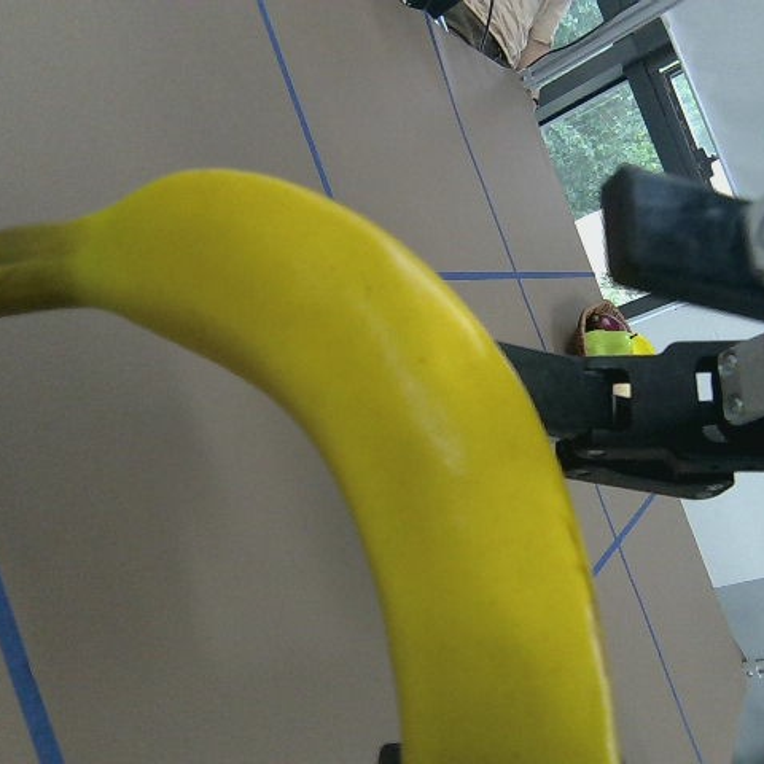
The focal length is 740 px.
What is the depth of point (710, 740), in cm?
109.0
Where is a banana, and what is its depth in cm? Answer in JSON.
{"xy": [226, 261], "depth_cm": 12.8}
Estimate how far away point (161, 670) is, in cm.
39.2
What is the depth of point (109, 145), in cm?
48.0
